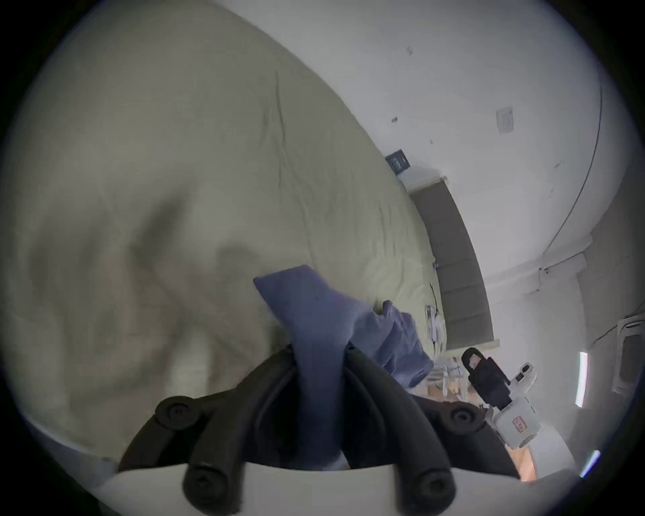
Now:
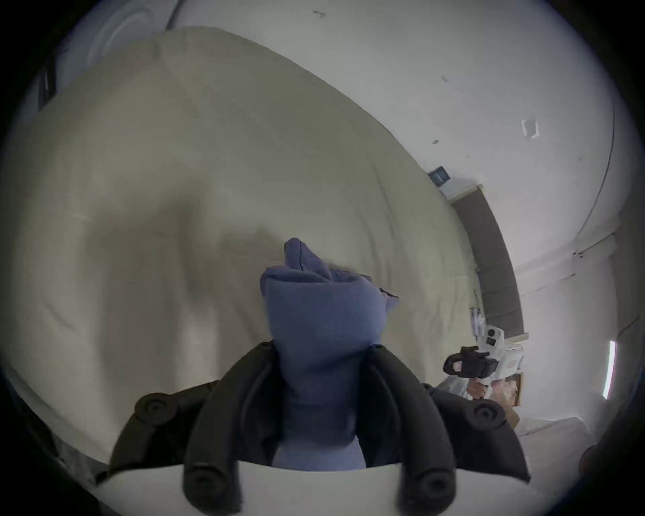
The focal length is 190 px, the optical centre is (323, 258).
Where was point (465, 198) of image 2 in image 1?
[426, 190]
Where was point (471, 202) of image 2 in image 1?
[432, 194]
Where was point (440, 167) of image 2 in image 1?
[399, 151]
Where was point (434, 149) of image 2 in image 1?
[393, 129]
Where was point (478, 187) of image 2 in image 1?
[441, 180]
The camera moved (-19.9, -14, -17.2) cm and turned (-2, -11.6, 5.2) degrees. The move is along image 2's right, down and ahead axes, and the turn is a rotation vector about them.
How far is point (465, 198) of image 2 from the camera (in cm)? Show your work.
Match in image 1: (426, 190)
Lens distortion: too large to triangulate
Depth by eye ≈ 121.2 cm
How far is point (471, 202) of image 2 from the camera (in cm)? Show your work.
Match in image 1: (432, 194)
Lens distortion: too large to triangulate
Depth by eye ≈ 116.8 cm
